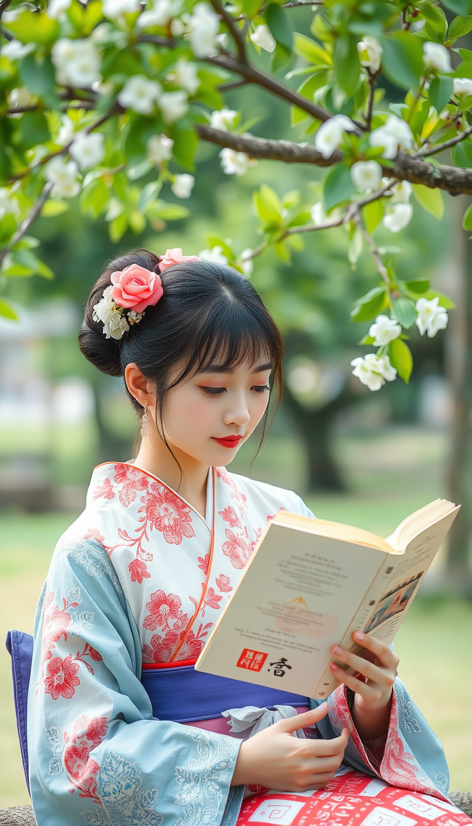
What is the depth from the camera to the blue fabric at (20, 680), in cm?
280.5
